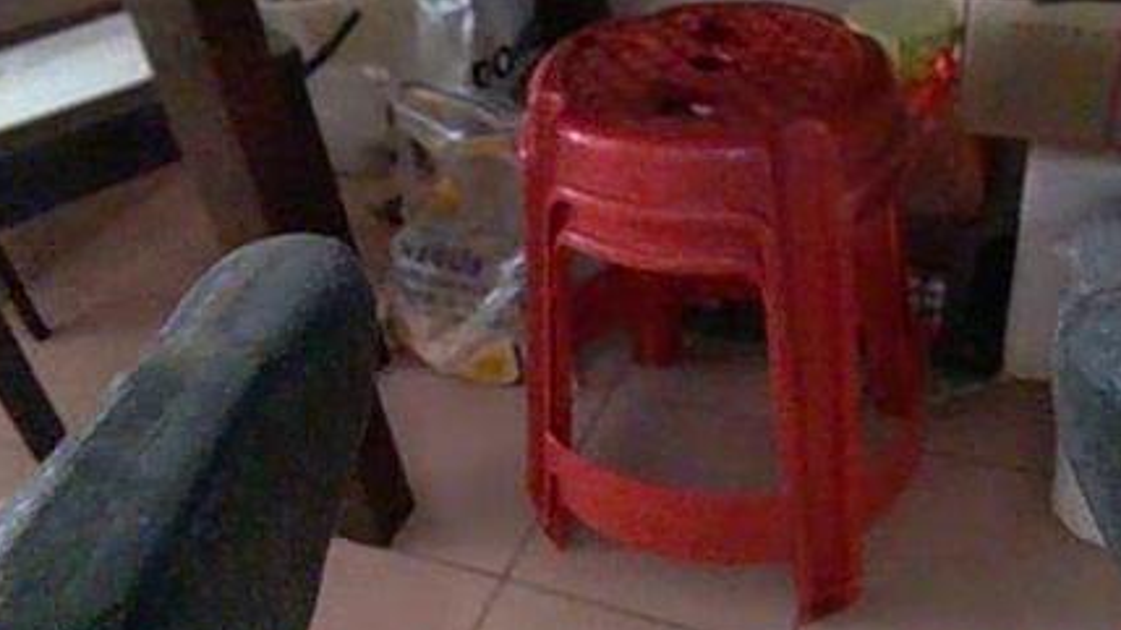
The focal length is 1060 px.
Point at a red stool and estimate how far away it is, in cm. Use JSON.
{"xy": [712, 147], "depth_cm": 72.8}
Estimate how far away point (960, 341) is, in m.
1.162
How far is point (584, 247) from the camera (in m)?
0.803
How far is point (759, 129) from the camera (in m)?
0.731
